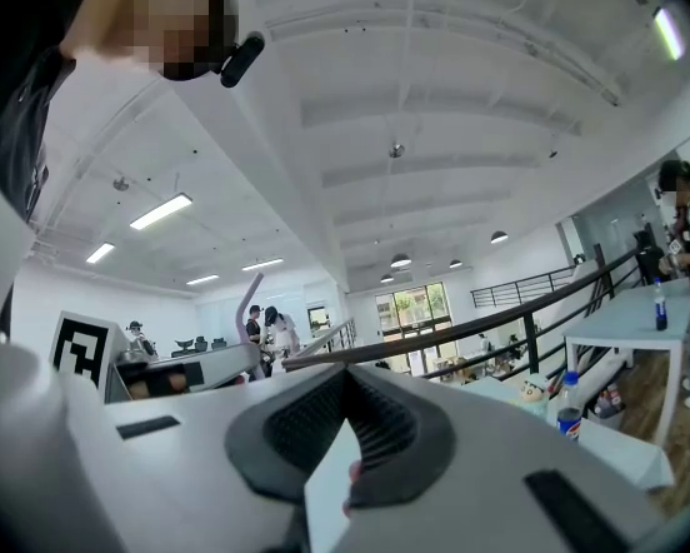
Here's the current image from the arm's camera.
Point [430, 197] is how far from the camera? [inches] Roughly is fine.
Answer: 170 in.
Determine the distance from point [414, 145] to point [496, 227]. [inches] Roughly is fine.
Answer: 183 in.
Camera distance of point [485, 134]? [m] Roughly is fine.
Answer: 2.42 m.
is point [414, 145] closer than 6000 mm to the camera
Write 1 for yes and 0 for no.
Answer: 1
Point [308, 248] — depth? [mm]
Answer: 2481 mm.
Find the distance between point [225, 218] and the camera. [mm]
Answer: 3725 mm.
